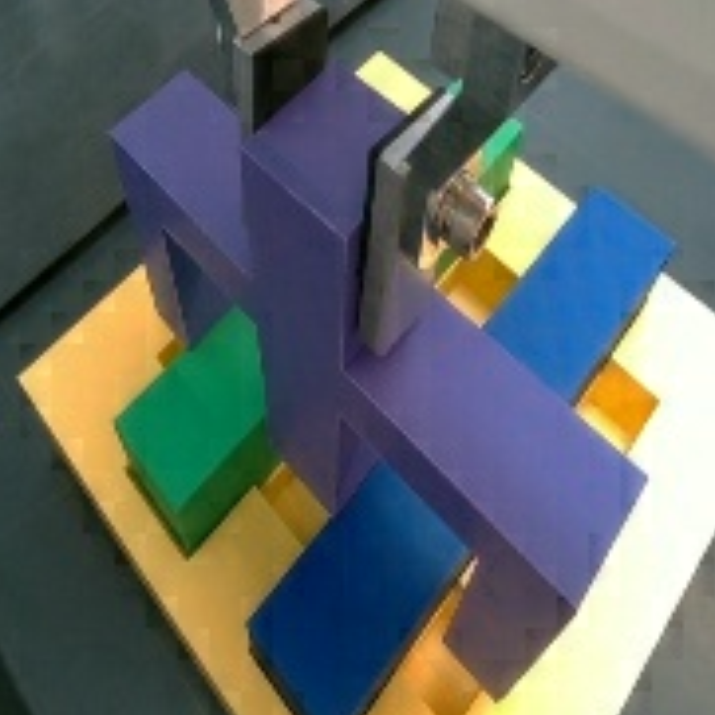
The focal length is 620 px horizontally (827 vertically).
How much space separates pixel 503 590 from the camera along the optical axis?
0.14 metres

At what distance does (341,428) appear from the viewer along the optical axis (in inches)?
6.53

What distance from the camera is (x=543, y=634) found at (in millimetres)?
139

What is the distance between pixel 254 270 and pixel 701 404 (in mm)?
199

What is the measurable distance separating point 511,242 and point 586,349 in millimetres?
70

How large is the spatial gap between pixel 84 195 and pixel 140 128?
0.605 ft

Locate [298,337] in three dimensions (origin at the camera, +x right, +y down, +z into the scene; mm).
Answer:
(-15, -4, 154)

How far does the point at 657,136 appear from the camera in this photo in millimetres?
415

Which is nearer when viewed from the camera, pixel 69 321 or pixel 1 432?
pixel 1 432

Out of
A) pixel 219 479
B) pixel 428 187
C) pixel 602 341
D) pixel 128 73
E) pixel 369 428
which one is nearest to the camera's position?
pixel 428 187

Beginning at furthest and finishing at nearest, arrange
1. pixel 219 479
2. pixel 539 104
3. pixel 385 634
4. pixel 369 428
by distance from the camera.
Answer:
1. pixel 539 104
2. pixel 219 479
3. pixel 385 634
4. pixel 369 428

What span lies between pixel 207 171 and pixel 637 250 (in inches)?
6.95

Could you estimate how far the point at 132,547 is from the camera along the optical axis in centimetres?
22.0

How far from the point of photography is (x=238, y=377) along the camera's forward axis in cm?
22.2

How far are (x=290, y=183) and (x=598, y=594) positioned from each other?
167mm

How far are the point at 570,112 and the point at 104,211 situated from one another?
29.9 cm

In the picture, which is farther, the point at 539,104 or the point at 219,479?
the point at 539,104

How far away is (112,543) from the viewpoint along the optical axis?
0.900 feet

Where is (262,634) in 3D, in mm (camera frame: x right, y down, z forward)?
(-29, 62, 182)

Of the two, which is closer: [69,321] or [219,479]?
[219,479]

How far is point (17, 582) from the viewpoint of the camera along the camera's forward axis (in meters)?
0.26

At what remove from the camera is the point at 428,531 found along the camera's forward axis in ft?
0.66

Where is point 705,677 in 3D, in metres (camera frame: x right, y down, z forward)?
(0.144, 0.100, 0.270)
